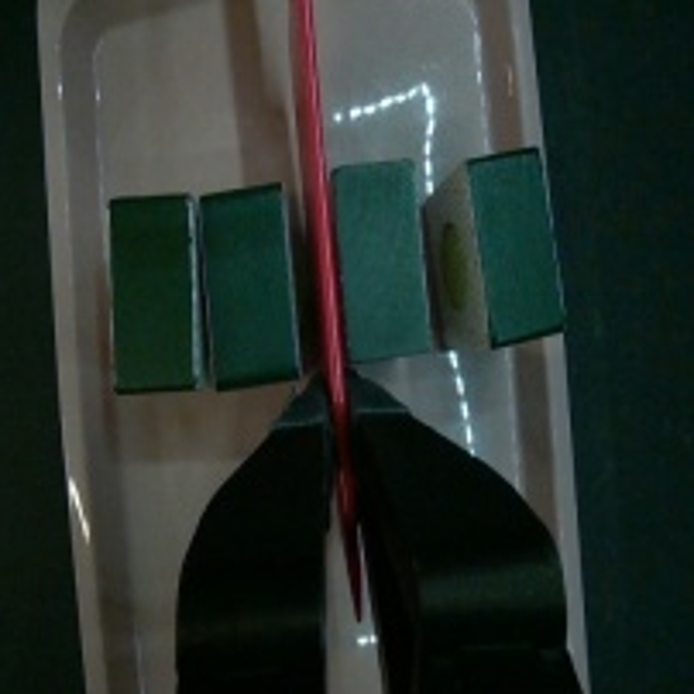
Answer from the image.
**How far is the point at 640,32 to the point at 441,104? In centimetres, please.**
7.9 centimeters.

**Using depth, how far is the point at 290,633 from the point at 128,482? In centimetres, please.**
11.7 centimeters.

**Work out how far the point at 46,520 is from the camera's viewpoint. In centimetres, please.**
16.9 centimeters.

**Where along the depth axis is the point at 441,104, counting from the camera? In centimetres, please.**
18.7 centimeters.

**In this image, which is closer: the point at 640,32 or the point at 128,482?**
The point at 128,482.

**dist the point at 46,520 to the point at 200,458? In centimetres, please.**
5.2 centimeters.

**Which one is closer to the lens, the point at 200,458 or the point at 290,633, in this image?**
The point at 290,633.

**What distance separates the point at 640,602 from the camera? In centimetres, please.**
18.7 centimeters.

